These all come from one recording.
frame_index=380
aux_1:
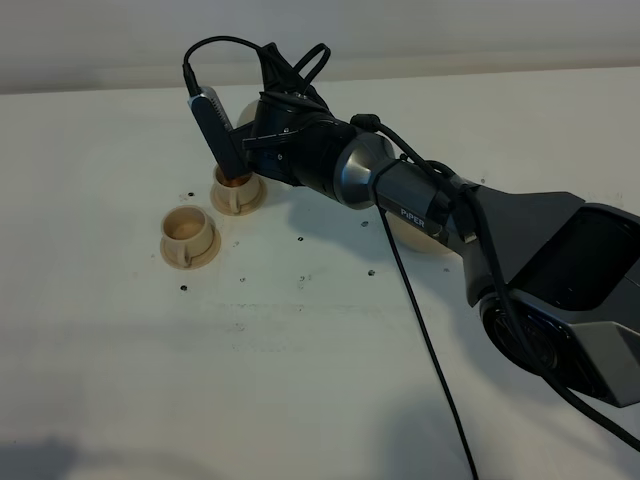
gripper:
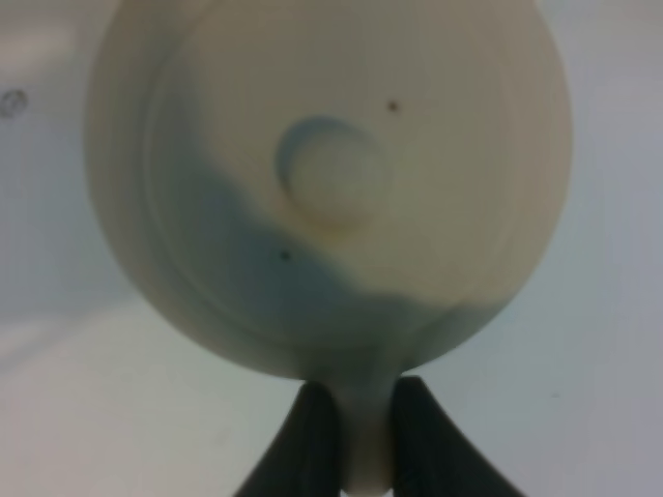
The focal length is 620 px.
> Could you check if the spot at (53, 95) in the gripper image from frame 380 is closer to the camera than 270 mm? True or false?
True.
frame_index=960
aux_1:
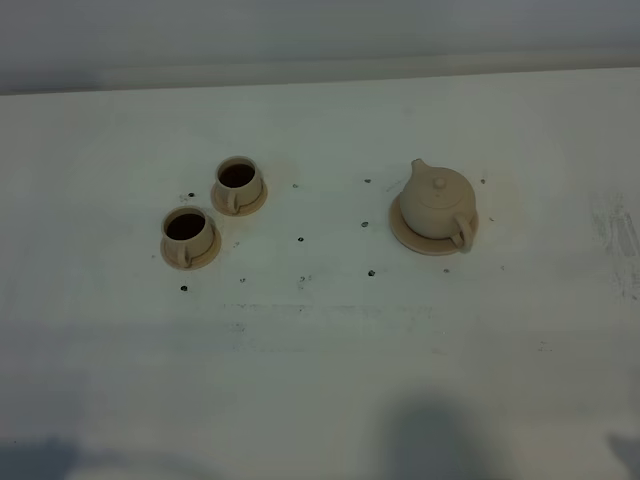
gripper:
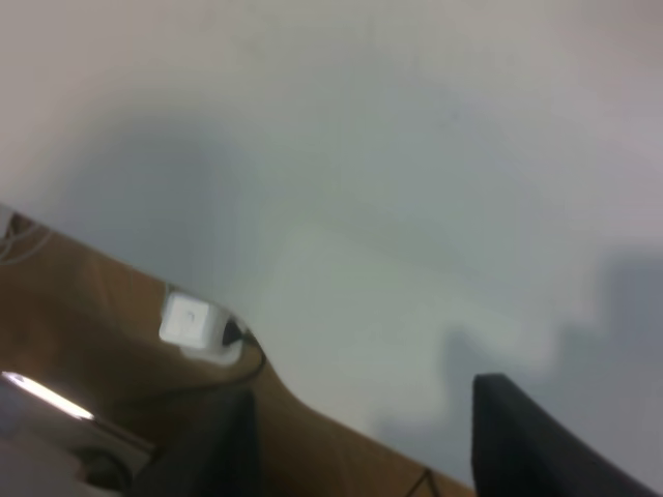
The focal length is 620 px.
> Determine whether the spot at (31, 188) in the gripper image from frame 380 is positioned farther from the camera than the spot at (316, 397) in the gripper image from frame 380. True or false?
True.
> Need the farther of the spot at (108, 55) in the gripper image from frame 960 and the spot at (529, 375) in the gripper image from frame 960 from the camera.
spot at (108, 55) in the gripper image from frame 960
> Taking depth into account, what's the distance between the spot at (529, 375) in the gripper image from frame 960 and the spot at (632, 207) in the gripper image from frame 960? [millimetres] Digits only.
98
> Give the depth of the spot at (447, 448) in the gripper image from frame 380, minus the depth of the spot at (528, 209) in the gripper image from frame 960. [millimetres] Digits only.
-225
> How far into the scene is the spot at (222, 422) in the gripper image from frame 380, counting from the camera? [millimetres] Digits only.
289
